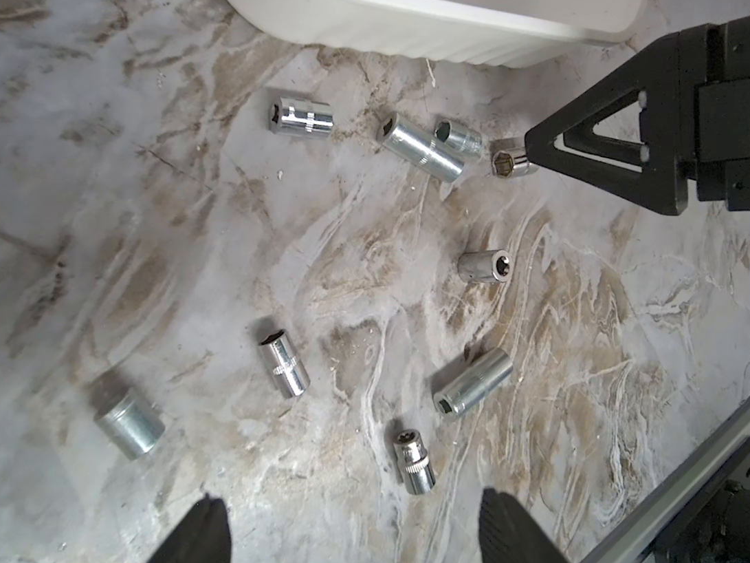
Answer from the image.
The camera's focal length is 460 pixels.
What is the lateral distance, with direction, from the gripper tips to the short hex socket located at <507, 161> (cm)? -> right: 8.9 centimeters
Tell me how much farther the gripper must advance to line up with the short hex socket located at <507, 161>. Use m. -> 0.205 meters
